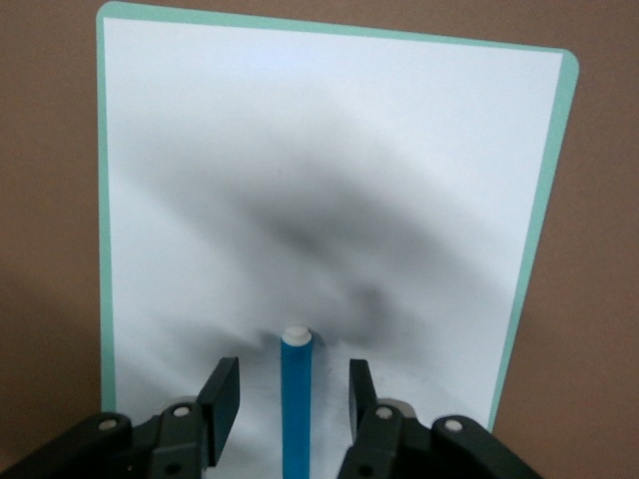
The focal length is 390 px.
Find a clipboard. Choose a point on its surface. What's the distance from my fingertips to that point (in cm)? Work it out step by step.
Where the fingertips would meet: pixel (296, 381), depth ≈ 16.4 cm
Clipboard: pixel (342, 180), depth ≈ 18.9 cm
Forward = object depth - fingertip depth = 18.9 - 16.4 = 2.5 cm
Right of the fingertips ≈ 2.1 cm
Down from the fingertips ≈ -9.0 cm
Distance = sqrt(forward^2 + right^2 + down^2) = sqrt(2.5^2 + 2.1^2 + (-9.0)^2) = 9.6 cm
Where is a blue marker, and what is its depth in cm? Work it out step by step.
Location: (296, 338)
Edge pixels: (282, 402), (310, 402)
Apparent size = 310 - 282 = 28 px
True size ≈ 1.5 cm
Depth = focal length * true size / apparent size = 390 * 1.5 / 28 = 20.9 cm
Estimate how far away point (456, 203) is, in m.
0.188
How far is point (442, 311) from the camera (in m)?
0.200
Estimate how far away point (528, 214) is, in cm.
18.8
